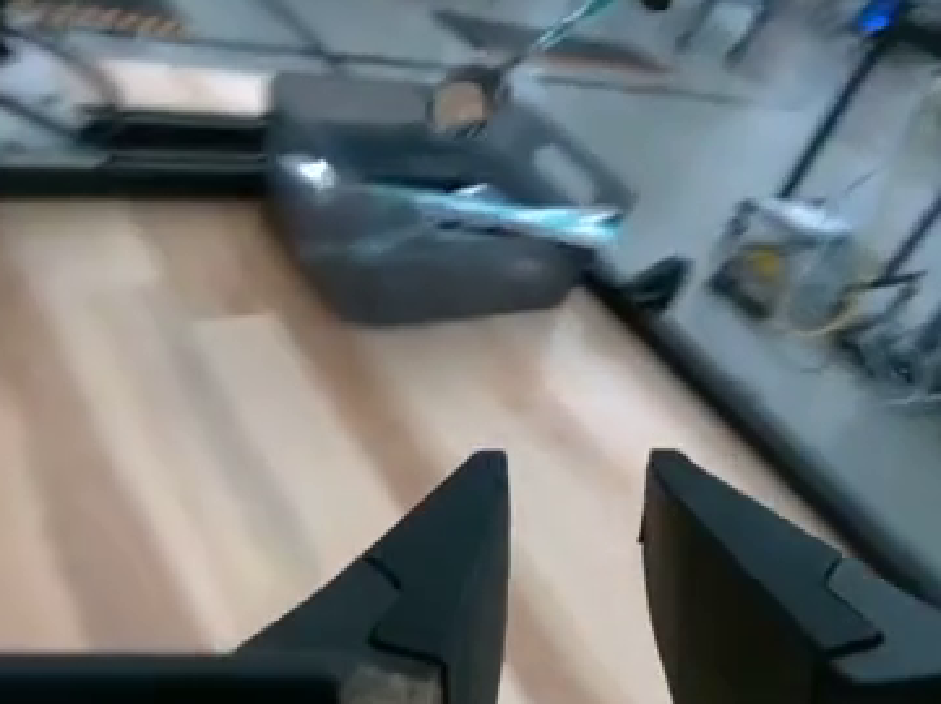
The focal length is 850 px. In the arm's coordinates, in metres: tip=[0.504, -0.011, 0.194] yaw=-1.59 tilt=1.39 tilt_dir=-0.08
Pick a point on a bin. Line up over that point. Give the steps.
Bin: at (434, 235)
Going straight down, the gripper lands: below the image
Gap right in the image ≈ -0.008 m
Gap up in the image ≈ 0.327 m
Image right, in the arm's axes = (cos(yaw), sin(yaw)) = (cos(-1.59), sin(-1.59)) = (-0.019, -1.000)
Image up, in the arm's axes = (-sin(yaw), cos(yaw)) = (1.000, -0.019)
Move = gap right × image right + gap up × image up = -0.008 × (-0.019, -1.000) + 0.327 × (1.000, -0.019) = (0.327, 0.002) m
Goal = tip + move = (0.504, -0.011) + (0.327, 0.002) = (0.831, -0.009) m
Length of the move = √(0.327² + 0.002²) = 0.327 m
Lined up already (within 0.02 m)? 0.327 ≥ 0.02, so no
